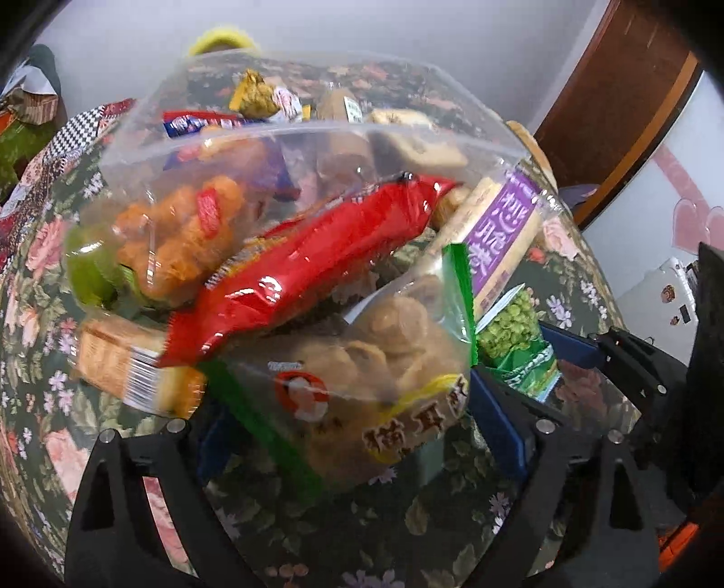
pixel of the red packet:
x=308, y=267
